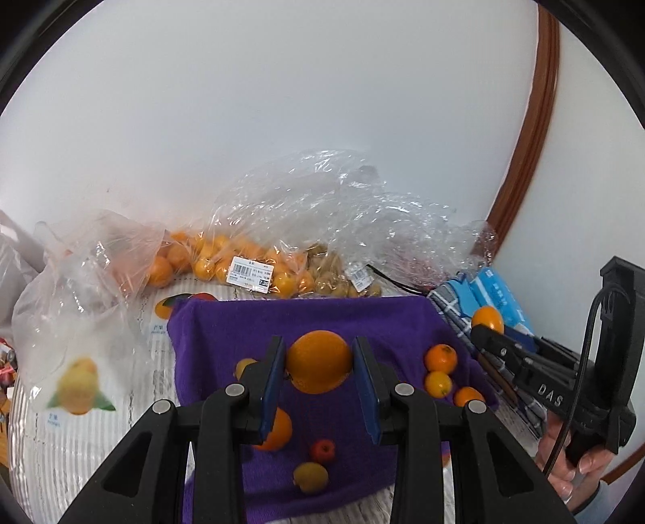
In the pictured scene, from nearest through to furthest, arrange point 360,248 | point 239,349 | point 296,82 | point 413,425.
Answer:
1. point 413,425
2. point 239,349
3. point 296,82
4. point 360,248

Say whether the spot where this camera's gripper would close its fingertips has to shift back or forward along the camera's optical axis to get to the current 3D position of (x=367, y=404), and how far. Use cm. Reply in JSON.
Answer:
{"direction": "back", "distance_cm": 5.1}

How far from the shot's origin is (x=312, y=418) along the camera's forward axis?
20.4 cm

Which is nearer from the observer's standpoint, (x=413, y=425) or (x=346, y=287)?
(x=413, y=425)

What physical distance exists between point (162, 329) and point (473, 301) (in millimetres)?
489

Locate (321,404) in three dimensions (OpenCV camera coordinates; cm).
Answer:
(0.3, 12.1, 21.8)

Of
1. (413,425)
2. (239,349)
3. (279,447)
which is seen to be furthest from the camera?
(239,349)

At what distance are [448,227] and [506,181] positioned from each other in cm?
25.6

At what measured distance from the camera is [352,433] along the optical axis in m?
0.20

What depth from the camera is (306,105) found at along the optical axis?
295 millimetres

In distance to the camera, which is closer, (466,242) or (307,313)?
(307,313)

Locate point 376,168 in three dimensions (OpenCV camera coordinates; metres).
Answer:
(0.102, -0.194, 0.396)

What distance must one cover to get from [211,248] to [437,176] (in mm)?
451

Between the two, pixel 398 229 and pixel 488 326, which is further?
pixel 398 229

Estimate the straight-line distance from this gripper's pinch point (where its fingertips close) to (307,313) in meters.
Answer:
0.16

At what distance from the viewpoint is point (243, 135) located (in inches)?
11.61

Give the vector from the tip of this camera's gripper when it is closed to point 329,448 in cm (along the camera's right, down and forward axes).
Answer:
(0.9, 10.3, 3.7)

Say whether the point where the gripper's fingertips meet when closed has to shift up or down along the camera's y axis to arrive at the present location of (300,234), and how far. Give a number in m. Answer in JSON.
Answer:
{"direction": "up", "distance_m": 0.102}

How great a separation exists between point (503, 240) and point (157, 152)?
83.0cm

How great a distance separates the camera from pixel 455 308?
0.33 meters

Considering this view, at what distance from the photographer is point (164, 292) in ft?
0.90

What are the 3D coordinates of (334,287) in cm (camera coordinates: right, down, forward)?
(2.2, 1.2, 34.6)

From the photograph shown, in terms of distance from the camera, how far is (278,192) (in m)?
0.35

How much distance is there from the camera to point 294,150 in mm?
335

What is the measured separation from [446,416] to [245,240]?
1.045 feet

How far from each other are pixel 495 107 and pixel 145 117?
2.268ft

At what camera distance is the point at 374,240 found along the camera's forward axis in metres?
0.41
